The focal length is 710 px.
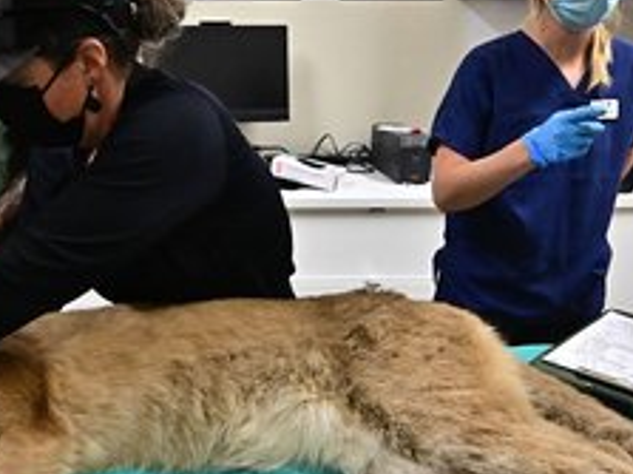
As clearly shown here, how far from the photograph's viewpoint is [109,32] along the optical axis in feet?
4.23

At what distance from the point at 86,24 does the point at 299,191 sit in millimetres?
2504

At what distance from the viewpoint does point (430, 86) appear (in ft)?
15.3

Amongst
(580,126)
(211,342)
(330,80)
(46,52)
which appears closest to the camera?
(46,52)

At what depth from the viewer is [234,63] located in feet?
13.9

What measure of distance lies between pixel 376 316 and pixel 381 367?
17cm

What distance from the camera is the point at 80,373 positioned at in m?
1.43

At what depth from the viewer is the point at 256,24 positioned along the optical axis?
4.34 m

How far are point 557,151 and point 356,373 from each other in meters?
0.83

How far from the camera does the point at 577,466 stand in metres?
1.24

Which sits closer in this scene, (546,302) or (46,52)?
(46,52)

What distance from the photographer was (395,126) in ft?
15.1

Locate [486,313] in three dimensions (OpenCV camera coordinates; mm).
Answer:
(474, 227, 2130)

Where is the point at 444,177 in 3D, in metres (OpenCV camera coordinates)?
(0.34, -0.16, 2.07)

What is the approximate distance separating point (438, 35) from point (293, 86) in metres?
0.94

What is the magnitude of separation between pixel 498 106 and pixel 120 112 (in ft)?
3.92

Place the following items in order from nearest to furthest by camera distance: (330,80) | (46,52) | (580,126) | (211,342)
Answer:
1. (46,52)
2. (211,342)
3. (580,126)
4. (330,80)

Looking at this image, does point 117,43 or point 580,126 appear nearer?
point 117,43

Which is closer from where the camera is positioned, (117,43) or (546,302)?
(117,43)

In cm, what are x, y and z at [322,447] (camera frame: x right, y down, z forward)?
(0, 43, 143)

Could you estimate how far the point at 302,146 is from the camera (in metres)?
4.67

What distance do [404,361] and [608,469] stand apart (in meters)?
0.42

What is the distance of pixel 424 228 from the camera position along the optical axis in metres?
3.85
